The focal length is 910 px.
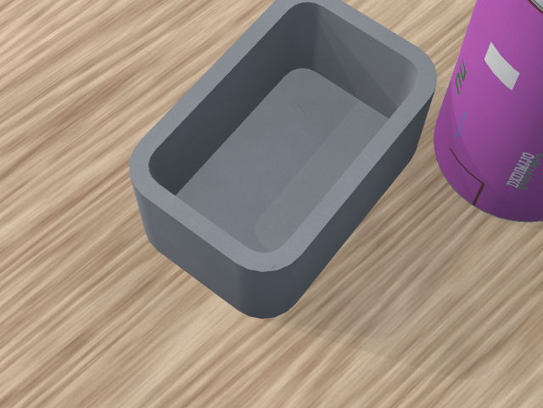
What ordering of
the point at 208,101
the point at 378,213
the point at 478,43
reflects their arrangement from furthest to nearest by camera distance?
the point at 378,213 → the point at 208,101 → the point at 478,43

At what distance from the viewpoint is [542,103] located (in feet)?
0.912

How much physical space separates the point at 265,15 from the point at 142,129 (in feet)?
0.231

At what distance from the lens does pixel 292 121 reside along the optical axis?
1.199 feet

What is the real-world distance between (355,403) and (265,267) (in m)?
0.064

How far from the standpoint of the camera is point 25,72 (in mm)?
377

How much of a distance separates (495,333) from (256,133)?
0.119 m

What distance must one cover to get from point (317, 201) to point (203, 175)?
4.6 centimetres

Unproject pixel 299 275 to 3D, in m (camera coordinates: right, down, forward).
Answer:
(0.010, 0.024, 0.311)

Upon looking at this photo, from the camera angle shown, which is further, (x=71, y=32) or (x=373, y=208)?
(x=71, y=32)

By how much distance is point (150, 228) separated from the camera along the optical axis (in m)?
0.327

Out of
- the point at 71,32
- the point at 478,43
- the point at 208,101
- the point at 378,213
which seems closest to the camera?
the point at 478,43

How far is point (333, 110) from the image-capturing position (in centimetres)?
36.8

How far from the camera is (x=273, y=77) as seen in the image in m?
0.365

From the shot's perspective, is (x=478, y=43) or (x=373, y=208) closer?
(x=478, y=43)

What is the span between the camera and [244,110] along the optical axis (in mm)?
359

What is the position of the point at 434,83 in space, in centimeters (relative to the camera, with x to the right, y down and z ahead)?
(5.8, -4.2, 32.3)

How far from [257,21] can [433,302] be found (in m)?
0.121

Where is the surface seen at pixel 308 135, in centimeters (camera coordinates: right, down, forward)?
(1.5, -2.7, 36.3)

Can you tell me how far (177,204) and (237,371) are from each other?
0.066 metres

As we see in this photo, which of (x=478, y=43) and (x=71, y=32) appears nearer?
(x=478, y=43)

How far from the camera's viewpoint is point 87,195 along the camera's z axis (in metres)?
0.353

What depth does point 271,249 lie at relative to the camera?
1.118ft
